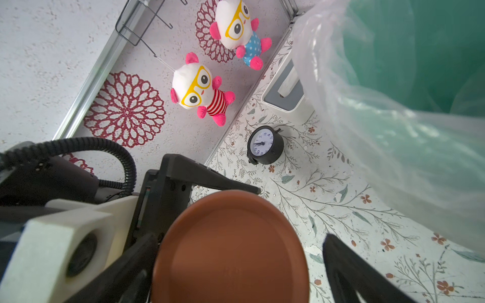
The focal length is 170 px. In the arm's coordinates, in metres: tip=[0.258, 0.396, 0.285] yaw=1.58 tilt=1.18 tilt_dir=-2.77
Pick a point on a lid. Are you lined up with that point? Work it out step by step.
Lid: at (230, 249)
Going straight down, the gripper lands at: (241, 244)
Gap right in the picture ~ 0.004 m
Gap up in the picture ~ -0.003 m
Picture right, in the arm's axes = (cos(yaw), sin(yaw)) = (cos(1.58), sin(1.58)) = (-0.009, 1.000)
Picture up, in the arm's axes = (-sin(yaw), cos(yaw)) = (-1.000, -0.009)
Move = gap right * picture right + gap up * picture up = 0.004 * (-0.009, 1.000) + (-0.003) * (-1.000, -0.009) = (0.003, 0.004) m
Goal = tip + move = (0.258, 0.396) + (0.003, 0.004) = (0.261, 0.400) m
Distance to move = sqrt(0.003**2 + 0.004**2) = 0.005 m
Lined up (within 0.02 m)? 0.005 < 0.02, so yes
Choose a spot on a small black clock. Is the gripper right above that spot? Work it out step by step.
Small black clock: at (265, 146)
Going straight down, the gripper lands at: (241, 244)
Gap right in the picture ~ -0.112 m (measured parallel to the ground, though from here the point appears right of the landing spot)
Gap up in the picture ~ 0.226 m
Picture right, in the arm's axes = (cos(yaw), sin(yaw)) = (cos(1.58), sin(1.58)) = (-0.009, 1.000)
Picture up, in the arm's axes = (-sin(yaw), cos(yaw)) = (-1.000, -0.009)
Move = gap right * picture right + gap up * picture up = -0.112 * (-0.009, 1.000) + 0.226 * (-1.000, -0.009) = (-0.225, -0.114) m
Goal = tip + move = (0.258, 0.396) + (-0.225, -0.114) = (0.033, 0.282) m
Distance to move = sqrt((-0.225)**2 + (-0.114)**2) = 0.252 m
Lined up (within 0.02 m)? 0.252 >= 0.02, so no
